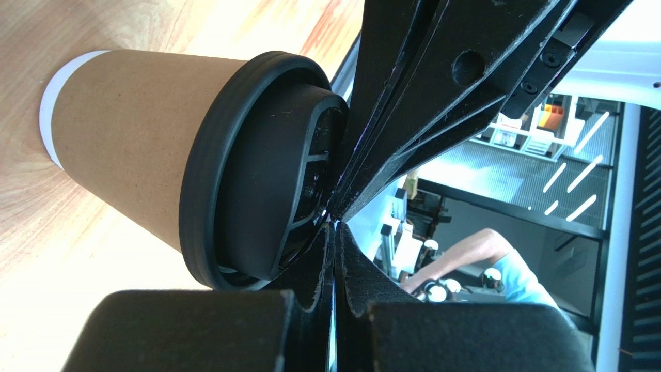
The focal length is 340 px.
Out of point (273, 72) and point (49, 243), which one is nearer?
point (273, 72)

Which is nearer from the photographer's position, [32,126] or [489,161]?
[32,126]

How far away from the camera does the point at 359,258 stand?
0.336 ft

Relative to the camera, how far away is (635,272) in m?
3.09

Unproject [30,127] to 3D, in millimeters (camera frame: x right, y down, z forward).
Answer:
(-116, -24, 126)

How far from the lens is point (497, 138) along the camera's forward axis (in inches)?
165.32

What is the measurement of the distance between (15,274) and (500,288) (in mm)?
1159

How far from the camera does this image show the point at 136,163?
0.325ft

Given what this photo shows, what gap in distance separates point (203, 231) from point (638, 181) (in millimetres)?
4582

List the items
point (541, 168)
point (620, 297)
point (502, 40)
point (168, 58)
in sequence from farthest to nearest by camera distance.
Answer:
point (541, 168) → point (620, 297) → point (168, 58) → point (502, 40)

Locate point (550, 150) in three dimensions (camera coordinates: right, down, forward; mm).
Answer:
(2591, -464, 4006)

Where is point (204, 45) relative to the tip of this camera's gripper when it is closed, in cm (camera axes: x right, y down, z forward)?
(-7.4, -10.1, 4.0)

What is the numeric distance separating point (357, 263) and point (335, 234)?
3.2 centimetres

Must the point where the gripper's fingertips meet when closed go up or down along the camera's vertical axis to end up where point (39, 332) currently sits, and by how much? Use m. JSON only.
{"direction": "down", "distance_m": 0.047}

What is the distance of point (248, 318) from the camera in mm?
32

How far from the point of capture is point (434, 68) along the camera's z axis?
9.2cm

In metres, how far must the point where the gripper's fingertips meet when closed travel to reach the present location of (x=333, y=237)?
0.02

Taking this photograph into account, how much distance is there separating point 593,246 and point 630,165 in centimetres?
95.0

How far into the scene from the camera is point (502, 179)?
13.901ft

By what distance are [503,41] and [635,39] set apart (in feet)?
1.15

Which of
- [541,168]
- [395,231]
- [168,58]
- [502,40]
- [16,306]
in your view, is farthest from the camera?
[541,168]

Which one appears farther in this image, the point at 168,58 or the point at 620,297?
the point at 620,297

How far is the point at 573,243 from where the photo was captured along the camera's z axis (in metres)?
3.90

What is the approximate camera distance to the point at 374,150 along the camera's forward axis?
0.12 metres

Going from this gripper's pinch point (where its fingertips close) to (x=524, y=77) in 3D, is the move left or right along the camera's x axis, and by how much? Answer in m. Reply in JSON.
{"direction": "right", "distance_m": 0.068}

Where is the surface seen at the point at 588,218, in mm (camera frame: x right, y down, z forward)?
(3021, 347, 3950)

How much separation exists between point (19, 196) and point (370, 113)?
0.458ft
